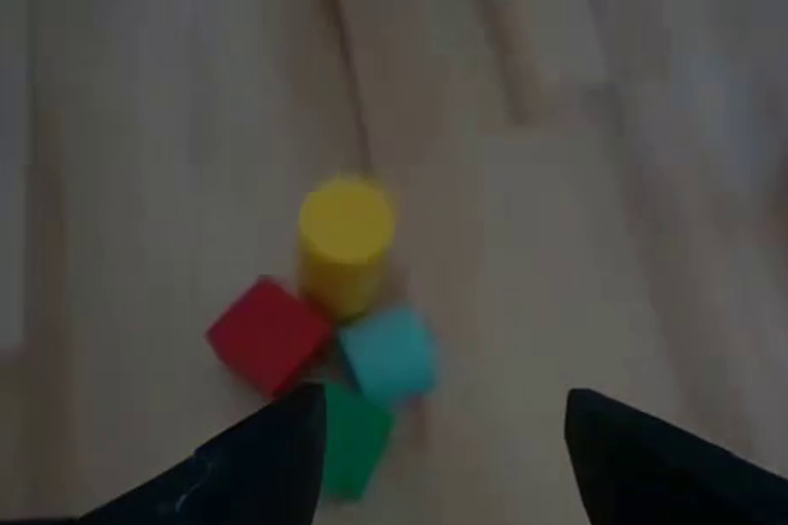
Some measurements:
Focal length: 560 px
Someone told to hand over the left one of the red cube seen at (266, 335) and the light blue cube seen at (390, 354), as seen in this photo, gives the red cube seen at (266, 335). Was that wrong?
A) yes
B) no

B) no

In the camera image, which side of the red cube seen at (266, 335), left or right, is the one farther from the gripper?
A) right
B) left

B) left

